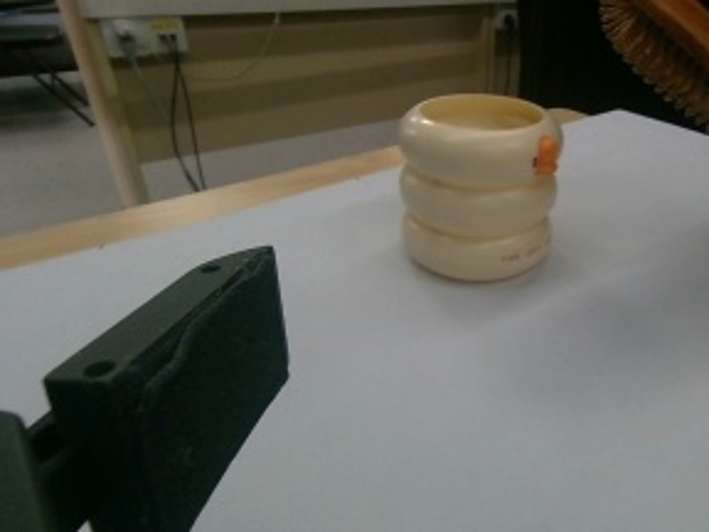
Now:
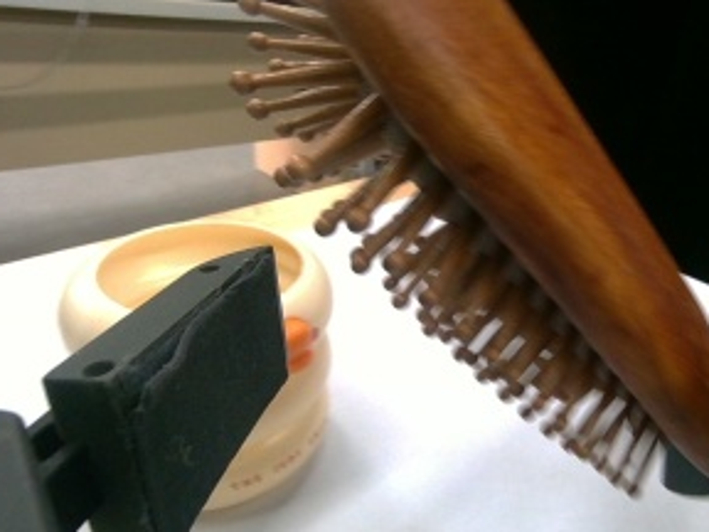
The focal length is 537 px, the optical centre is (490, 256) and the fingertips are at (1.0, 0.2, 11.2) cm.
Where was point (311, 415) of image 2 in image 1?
[545, 225]
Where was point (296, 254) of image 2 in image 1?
[534, 111]
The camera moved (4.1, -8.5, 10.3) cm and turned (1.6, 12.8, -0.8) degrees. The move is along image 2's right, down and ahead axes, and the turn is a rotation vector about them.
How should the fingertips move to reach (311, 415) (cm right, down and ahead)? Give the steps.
In image 1: (545, 225)
Lens distortion: small
Corrected for the turn = (545, 225) rotated by (-1.6, -12.8, 0.8) degrees = (425, 240)
Shift in y = 240 - 415 = -175 px
Pixels from centre = 240 - 256 = -16 px
Depth = (focal length * move down - pixels from centre * move ahead) / shift = (537 * (-8.5) - (-16) * 10.3) / (-175) = (-4564.5 - (-164.8)) / (-175) = -4399.7 / (-175) = 25.1 cm
Right of the camera = (x - centre x) * depth / focal length = (311 - 490) * 25.1 / 537 = -8.4 cm
Down from the camera = (y - centre y) * depth / focal length = (415 - 256) * 25.1 / 537 = 7.4 cm
From the fingertips = (right, down, depth) - fingertips = (-8.4, 7.4, 25.1) - (1.0, 0.2, 11.2) = (-9.4, 7.2, 13.9) cm
Would closing now pinch that exact spot? no
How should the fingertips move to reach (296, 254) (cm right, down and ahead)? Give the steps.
In image 1: (534, 111)
Lens distortion: small
Corrected for the turn = (534, 111) rotated by (-1.6, -12.8, 0.8) degrees = (415, 126)
Shift in y = 126 - 254 = -128 px
Pixels from centre = 126 - 256 = -130 px
Depth = (focal length * move down - pixels from centre * move ahead) / shift = (537 * (-8.5) - (-130) * 10.3) / (-128) = (-4564.5 - (-1339)) / (-128) = -3225.5 / (-128) = 25.2 cm
Right of the camera = (x - centre x) * depth / focal length = (296 - 490) * 25.2 / 537 = -9.1 cm
Down from the camera = (y - centre y) * depth / focal length = (254 - 256) * 25.2 / 537 = -0.1 cm
From the fingertips = (right, down, depth) - fingertips = (-9.1, -0.1, 25.2) - (1.0, 0.2, 11.2) = (-10.1, -0.3, 14.0) cm
Would closing now pinch that exact spot? no
